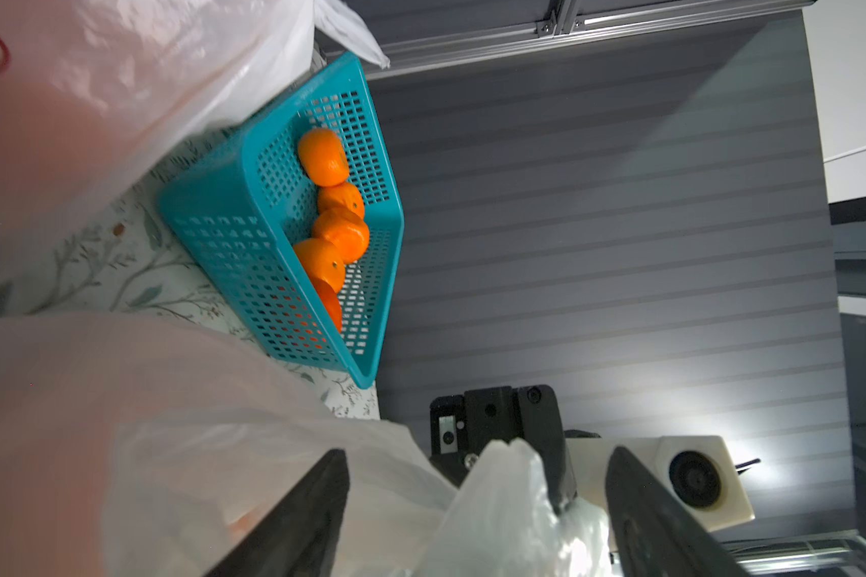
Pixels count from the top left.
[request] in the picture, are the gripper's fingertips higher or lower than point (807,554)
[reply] Higher.
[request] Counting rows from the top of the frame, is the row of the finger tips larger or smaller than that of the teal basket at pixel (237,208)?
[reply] Larger.
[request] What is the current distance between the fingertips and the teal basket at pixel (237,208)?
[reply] About 23.9 centimeters.
